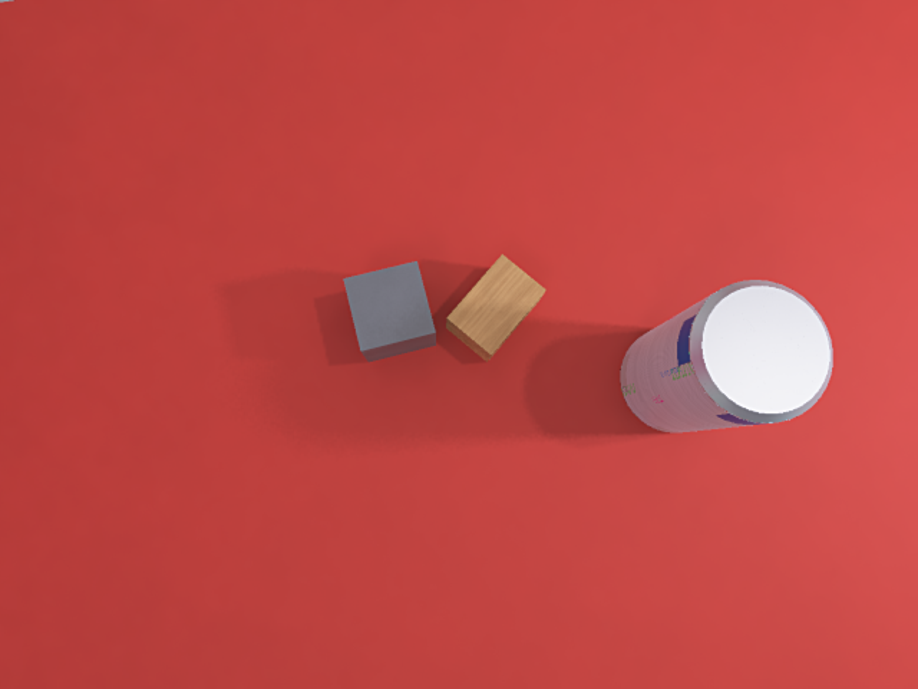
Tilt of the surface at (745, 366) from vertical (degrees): 90 degrees
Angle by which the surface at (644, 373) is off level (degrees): 90 degrees
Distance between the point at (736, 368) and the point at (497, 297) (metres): 0.15 metres
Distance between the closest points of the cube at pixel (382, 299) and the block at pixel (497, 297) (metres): 0.01 metres
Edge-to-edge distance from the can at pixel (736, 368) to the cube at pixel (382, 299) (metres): 0.12 metres
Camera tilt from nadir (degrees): 10 degrees
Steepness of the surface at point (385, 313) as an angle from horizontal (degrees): 0 degrees
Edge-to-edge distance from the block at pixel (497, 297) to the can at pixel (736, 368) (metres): 0.06 metres
